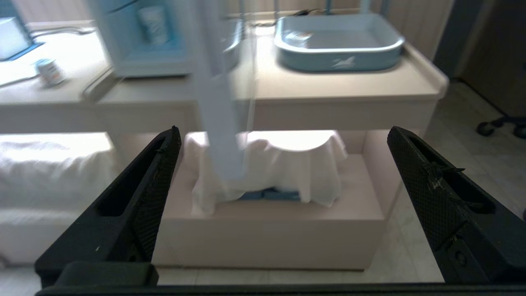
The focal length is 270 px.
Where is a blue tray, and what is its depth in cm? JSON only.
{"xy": [349, 42], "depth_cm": 86.9}
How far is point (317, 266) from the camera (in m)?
1.15
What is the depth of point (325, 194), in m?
0.95
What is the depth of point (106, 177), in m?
0.95
